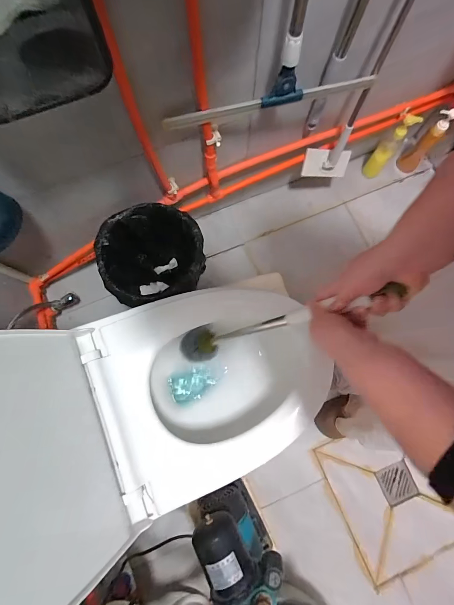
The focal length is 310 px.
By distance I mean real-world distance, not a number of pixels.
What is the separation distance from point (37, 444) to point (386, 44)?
125.7 centimetres

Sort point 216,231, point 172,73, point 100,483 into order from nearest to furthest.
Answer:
point 172,73, point 100,483, point 216,231

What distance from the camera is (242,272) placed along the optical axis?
42.65 inches

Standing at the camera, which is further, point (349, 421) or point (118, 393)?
point (349, 421)

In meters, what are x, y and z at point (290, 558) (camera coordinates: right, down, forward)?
(0.183, 0.745, 0.896)

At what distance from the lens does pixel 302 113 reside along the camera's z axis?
0.800 m

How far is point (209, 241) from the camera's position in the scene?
1093 millimetres

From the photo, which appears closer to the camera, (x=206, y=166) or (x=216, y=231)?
(x=206, y=166)

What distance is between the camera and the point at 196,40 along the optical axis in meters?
0.515

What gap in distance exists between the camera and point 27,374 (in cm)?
90.4

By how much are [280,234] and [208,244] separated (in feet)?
0.841

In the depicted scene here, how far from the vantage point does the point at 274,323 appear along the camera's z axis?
1.718ft

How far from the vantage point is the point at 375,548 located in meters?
0.919

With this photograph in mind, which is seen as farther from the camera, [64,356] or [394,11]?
[64,356]

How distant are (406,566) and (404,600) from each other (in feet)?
0.811

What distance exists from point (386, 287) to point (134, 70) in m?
0.538

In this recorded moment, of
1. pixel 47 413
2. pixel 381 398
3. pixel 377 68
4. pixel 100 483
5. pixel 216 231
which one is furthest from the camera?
pixel 216 231

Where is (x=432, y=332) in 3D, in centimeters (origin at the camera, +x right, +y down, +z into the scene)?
(36.0, 5.3, 54.0)

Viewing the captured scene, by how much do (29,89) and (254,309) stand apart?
0.487 meters

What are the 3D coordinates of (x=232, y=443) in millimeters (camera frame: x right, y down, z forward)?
(11, 269, 589)

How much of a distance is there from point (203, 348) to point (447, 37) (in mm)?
968

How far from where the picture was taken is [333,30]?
0.665 meters

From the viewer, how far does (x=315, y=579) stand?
88.7cm
